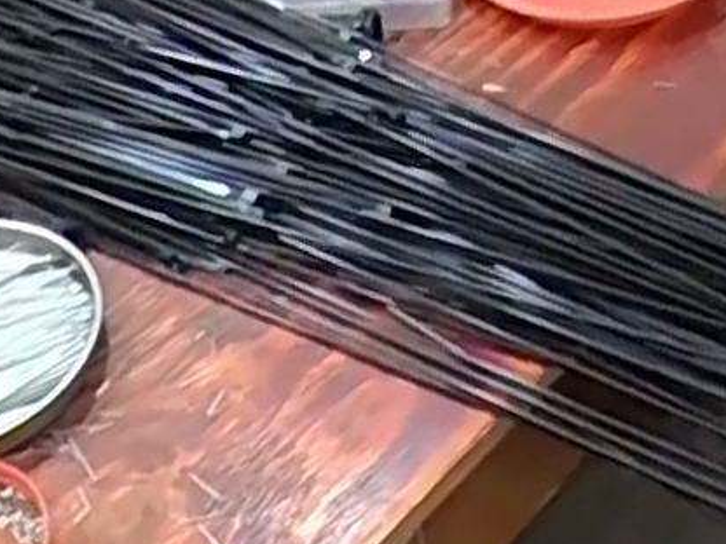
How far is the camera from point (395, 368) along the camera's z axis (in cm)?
52.7

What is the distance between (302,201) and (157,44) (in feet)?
0.391

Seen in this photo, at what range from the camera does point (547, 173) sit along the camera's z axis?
0.543m

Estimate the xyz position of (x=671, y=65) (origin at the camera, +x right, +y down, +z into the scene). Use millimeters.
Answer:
(160, -108, 647)

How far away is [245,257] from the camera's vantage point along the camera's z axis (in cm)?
56.5

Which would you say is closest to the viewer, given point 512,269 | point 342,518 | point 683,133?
point 342,518

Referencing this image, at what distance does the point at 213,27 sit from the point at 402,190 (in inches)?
5.61

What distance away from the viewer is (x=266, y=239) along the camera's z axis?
563 millimetres

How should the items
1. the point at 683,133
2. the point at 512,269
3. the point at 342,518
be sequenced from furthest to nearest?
1. the point at 683,133
2. the point at 512,269
3. the point at 342,518

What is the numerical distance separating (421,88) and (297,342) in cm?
14.5

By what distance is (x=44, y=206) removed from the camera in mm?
607

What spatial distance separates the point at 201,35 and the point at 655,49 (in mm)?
237

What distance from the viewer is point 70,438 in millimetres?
511

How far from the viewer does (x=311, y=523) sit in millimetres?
473

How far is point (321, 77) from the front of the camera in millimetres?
591

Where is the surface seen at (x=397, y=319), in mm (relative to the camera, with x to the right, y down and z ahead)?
(15, 21, 537)

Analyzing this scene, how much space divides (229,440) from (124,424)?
4.5cm

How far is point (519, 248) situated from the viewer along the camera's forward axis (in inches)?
20.96

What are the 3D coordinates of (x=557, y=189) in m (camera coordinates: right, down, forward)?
(0.084, -0.036, 0.537)

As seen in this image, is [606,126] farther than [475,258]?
Yes

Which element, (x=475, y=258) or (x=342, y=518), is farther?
(x=475, y=258)

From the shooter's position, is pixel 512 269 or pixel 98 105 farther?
pixel 98 105

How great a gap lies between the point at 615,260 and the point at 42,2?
327mm
